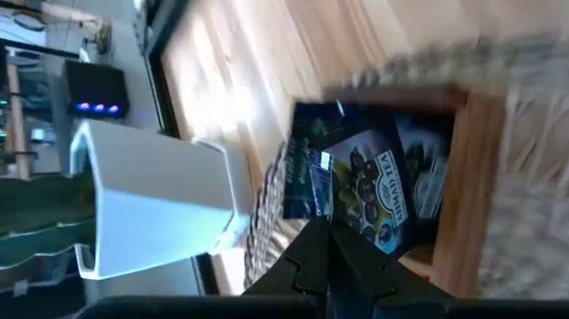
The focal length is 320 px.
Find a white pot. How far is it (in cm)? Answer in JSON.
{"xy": [170, 182], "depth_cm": 26.4}
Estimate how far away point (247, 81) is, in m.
0.328
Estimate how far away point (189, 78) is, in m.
0.418
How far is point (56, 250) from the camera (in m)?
0.253
